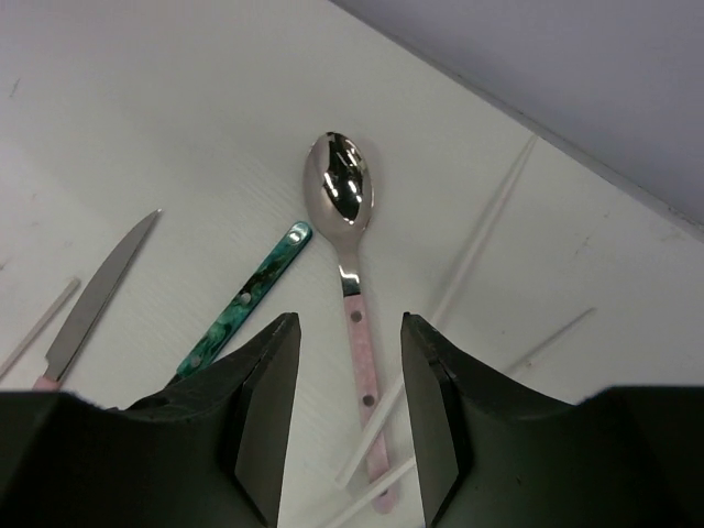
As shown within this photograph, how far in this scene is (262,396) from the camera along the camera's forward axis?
3.84 inches

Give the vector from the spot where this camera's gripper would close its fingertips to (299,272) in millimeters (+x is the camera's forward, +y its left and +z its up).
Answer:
(113, 29, 15)

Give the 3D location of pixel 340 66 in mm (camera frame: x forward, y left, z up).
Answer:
(289, 5, 131)

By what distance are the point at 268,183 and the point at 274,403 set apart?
0.189 m

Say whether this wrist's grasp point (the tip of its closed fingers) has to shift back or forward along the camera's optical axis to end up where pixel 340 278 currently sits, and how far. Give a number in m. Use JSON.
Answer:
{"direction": "forward", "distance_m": 0.108}

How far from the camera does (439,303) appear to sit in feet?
0.823

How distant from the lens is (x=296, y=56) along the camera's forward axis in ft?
0.965

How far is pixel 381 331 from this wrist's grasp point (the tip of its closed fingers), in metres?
0.104

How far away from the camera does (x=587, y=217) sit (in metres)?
0.254

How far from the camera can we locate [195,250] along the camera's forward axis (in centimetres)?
27.1

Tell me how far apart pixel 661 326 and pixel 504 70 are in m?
0.173

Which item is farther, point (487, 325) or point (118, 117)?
point (118, 117)

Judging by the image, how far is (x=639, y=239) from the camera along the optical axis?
248mm

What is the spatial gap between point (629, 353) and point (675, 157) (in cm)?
10.8

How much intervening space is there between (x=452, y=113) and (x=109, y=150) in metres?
0.230

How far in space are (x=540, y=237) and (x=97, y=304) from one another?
0.898ft

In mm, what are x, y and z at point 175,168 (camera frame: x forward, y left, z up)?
(285, 114, 62)

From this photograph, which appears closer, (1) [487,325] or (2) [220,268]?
(1) [487,325]

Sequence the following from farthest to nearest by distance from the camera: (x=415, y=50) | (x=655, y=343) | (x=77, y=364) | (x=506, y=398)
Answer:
(x=415, y=50) > (x=77, y=364) > (x=655, y=343) > (x=506, y=398)

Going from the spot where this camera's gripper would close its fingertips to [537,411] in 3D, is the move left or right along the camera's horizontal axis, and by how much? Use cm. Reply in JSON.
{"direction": "right", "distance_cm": 2.8}

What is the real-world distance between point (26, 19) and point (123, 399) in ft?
0.963

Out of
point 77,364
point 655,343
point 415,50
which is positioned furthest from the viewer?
point 415,50

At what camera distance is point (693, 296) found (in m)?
0.239

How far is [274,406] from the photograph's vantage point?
0.111 meters

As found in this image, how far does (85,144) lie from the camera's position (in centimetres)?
29.5

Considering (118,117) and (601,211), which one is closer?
(601,211)

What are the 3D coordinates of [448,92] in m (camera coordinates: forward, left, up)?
(0.278, -0.065, 0.109)
